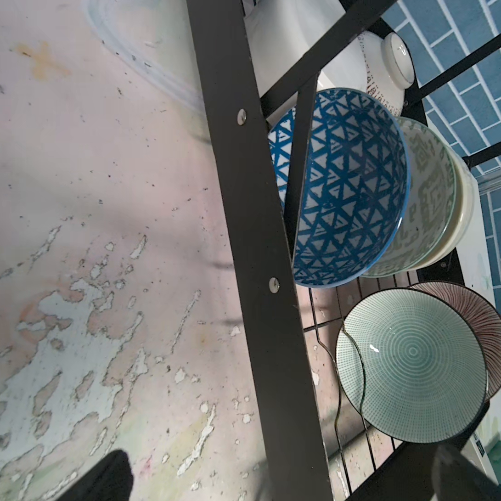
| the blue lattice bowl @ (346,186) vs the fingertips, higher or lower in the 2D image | higher |
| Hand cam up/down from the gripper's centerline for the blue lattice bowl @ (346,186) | up |
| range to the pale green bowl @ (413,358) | 11 inches |
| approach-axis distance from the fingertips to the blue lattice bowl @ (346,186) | 6 inches |
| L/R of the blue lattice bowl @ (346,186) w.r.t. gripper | right |
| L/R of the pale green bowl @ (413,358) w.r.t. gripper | right |
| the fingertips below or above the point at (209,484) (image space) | above |
